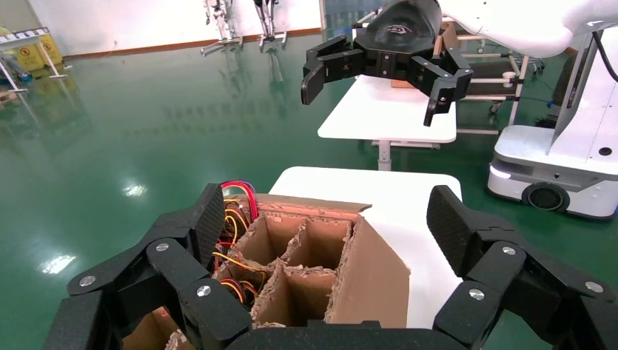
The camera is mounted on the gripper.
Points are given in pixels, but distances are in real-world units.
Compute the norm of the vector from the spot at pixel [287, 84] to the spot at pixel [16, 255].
approx. 310 cm
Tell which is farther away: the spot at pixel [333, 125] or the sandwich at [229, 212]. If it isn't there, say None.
None
